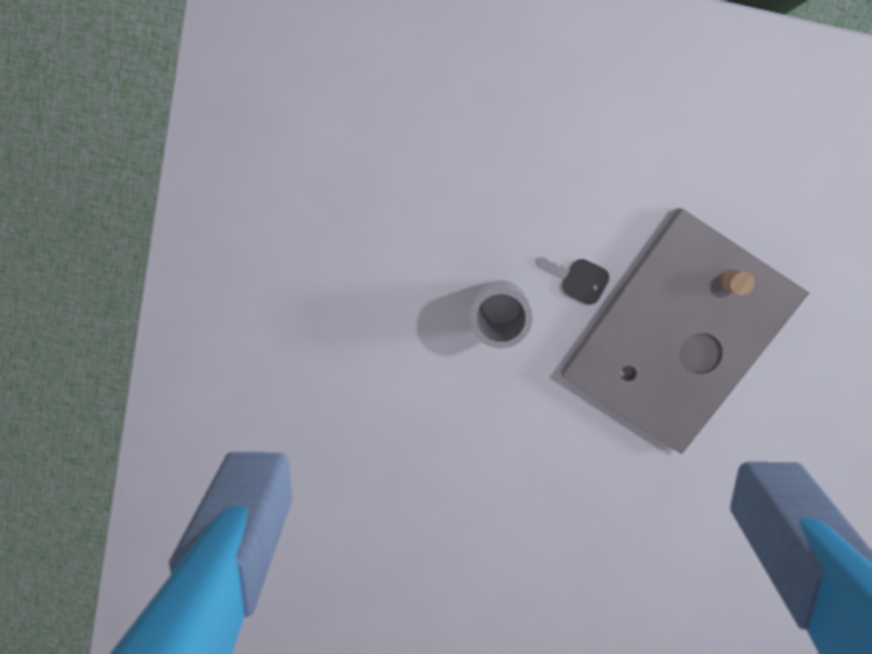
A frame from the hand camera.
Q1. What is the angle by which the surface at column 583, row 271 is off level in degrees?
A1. 0

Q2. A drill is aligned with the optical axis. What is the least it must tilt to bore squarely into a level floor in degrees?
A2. 12

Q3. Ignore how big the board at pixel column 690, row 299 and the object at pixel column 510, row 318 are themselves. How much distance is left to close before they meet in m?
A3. 0.04

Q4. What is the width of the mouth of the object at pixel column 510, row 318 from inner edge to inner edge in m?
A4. 0.03

